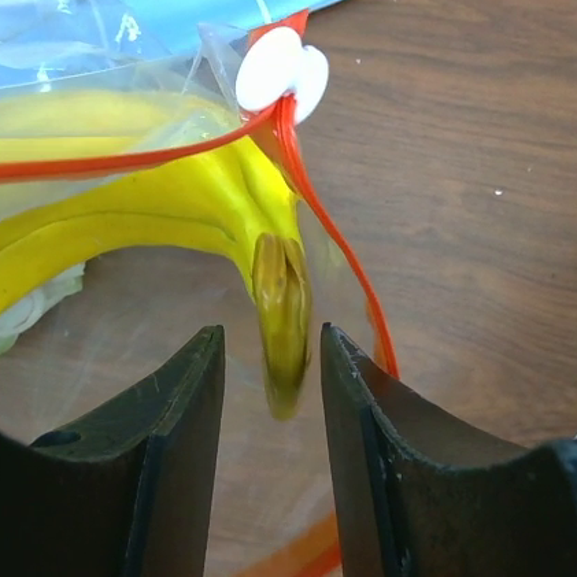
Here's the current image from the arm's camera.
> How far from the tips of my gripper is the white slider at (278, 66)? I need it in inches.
3.0 inches
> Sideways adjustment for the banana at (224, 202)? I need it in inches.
0.6 inches to the left
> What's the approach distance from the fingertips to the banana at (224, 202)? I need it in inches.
1.5 inches
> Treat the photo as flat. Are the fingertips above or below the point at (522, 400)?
above
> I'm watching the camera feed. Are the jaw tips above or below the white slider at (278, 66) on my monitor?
below
